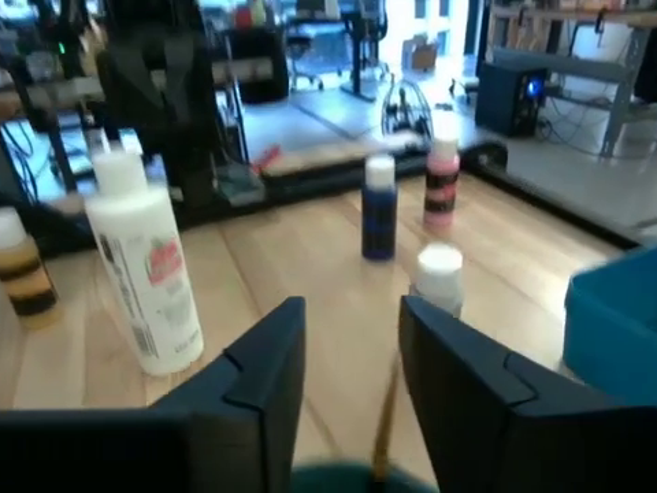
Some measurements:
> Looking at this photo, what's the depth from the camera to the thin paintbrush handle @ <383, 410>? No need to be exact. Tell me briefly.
Around 29 centimeters.
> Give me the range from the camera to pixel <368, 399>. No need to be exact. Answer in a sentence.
I'd estimate 30 centimeters.
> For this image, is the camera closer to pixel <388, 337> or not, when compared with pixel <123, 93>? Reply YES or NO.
NO
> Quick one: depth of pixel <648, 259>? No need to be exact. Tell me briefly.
Maybe 33 centimeters.
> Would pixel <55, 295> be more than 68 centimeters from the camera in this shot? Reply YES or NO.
NO
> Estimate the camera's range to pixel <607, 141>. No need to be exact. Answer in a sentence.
The depth is 290 centimeters.
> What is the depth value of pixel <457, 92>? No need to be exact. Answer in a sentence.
It's 409 centimeters away.
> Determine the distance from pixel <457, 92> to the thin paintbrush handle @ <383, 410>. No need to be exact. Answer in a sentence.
I get 425 centimeters.
